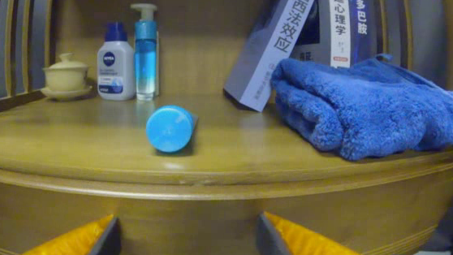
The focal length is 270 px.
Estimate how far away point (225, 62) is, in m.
0.49
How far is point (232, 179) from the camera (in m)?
0.15
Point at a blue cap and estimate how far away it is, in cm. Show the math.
Position in the image: (172, 123)
Endpoints: (146, 129), (192, 129)
Apparent size = 192 - 146 = 46 px
Physical size ≈ 3.1 cm
Distance = focal length * physical size / apparent size = 270 * 3.1 / 46 = 18.2 cm
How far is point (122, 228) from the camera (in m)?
0.14
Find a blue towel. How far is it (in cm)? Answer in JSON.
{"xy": [367, 110], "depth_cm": 15.1}
